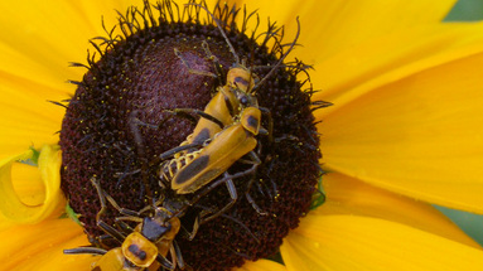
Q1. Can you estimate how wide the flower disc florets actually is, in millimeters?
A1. 22mm

